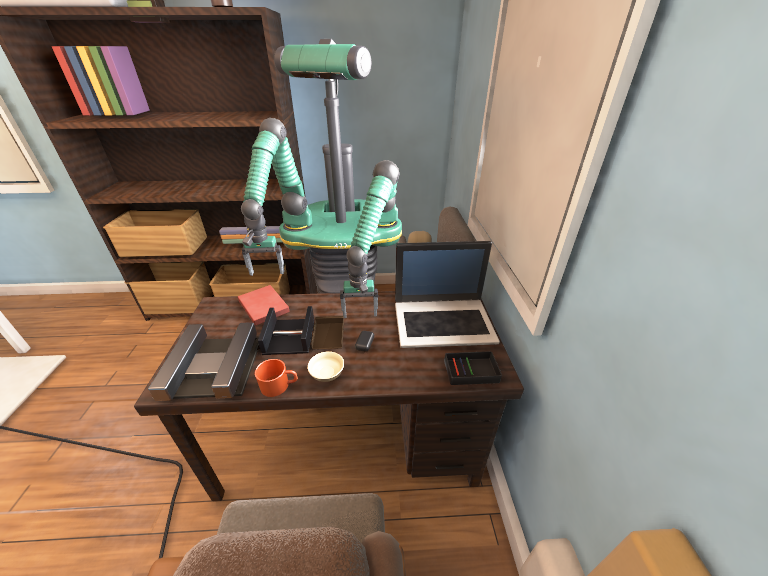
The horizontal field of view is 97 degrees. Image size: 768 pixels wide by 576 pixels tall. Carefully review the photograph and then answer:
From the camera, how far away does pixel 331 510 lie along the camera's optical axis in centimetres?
108.1

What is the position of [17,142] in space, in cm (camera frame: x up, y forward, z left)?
(96.8, 227.3, 243.9)

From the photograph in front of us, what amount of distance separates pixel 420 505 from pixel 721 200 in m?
1.583

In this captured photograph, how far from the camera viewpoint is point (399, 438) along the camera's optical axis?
185.7cm

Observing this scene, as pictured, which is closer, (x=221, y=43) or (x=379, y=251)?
(x=221, y=43)

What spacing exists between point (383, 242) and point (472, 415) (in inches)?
32.00

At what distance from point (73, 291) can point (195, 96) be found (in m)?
2.122

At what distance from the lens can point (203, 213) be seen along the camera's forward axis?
2.547 meters

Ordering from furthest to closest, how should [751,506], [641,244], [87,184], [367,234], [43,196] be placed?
1. [43,196]
2. [87,184]
3. [367,234]
4. [641,244]
5. [751,506]

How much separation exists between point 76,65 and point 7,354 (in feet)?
6.570

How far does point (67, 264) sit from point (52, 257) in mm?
110

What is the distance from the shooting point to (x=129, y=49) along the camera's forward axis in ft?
6.451

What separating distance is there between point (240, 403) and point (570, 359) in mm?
1083

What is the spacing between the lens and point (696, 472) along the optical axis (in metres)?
0.653

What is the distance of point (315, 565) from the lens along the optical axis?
0.715 m

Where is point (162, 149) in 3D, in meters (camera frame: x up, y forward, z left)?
(0.925, 2.280, 1.479)

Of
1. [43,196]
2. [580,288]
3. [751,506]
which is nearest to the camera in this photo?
[751,506]

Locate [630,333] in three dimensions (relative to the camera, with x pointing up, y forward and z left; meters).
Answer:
(-0.108, 0.809, -0.584)

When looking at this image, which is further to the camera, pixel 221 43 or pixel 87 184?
pixel 87 184

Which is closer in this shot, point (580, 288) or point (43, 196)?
point (580, 288)

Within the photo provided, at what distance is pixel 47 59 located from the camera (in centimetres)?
187.7

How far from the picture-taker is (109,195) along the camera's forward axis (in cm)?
215.9

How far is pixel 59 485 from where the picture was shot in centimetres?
166.1
